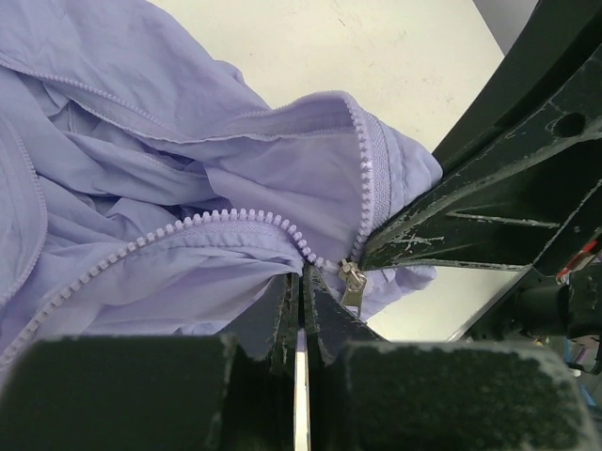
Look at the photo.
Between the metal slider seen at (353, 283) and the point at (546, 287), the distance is 433 mm.
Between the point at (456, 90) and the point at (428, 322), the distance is 343 mm.
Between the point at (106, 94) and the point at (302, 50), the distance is 246 mm.
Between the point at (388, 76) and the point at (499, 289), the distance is 320 mm.
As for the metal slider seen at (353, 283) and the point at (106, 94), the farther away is the point at (106, 94).
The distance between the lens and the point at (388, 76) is 492 mm.
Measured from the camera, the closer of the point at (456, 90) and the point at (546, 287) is the point at (546, 287).
